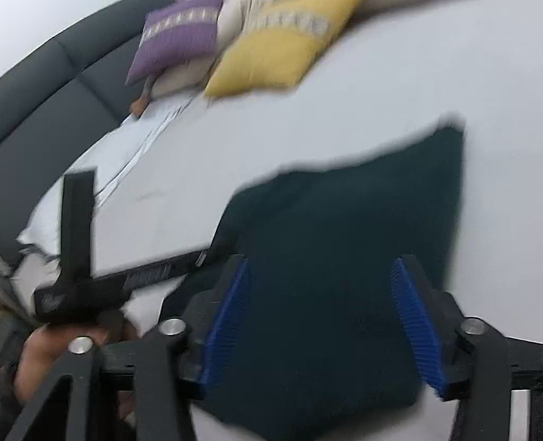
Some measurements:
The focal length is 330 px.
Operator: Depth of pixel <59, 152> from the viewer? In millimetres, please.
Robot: It's 1231 mm away.
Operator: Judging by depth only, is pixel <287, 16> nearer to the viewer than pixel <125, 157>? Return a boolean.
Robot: true
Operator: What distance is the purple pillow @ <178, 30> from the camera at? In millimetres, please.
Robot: Its depth is about 1103 mm.
